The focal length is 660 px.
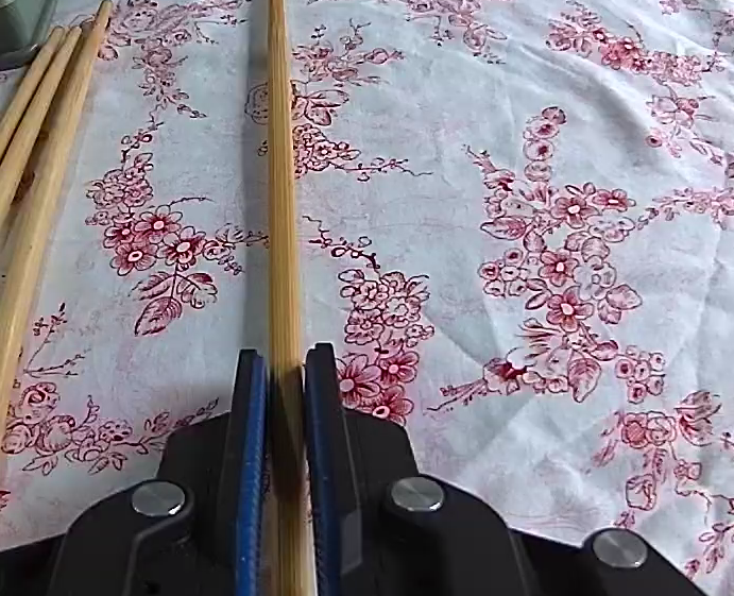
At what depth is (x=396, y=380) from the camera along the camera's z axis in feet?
0.44

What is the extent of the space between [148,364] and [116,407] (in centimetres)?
1.2

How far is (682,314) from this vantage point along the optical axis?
145 millimetres

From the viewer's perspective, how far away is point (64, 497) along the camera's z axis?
117 millimetres

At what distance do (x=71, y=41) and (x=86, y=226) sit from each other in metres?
0.08

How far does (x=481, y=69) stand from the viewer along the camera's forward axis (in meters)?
0.19

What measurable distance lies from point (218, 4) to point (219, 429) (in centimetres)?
16.5

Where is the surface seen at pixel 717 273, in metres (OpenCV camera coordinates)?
(0.091, -0.003, 0.152)

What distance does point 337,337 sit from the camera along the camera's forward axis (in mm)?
140

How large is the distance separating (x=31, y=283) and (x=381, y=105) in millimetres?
107

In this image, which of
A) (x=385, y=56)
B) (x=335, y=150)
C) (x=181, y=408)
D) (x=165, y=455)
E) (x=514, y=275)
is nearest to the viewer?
(x=165, y=455)

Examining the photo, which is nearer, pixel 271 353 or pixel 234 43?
pixel 271 353

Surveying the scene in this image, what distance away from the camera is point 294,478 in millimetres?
121

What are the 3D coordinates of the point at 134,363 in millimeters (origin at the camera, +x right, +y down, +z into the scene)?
(-49, 15, 134)

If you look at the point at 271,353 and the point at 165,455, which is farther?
the point at 271,353

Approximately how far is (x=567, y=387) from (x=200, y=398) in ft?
0.25

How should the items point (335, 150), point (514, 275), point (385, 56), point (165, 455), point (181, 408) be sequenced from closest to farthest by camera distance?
point (165, 455) → point (181, 408) → point (514, 275) → point (335, 150) → point (385, 56)

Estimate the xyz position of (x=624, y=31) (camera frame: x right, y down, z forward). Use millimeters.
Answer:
(97, -93, 213)

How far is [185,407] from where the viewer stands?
0.13 meters

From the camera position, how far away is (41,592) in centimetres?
6.9

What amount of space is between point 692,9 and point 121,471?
0.846 ft

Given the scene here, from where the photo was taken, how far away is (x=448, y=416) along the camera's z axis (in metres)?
0.13

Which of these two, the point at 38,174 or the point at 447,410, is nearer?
the point at 447,410
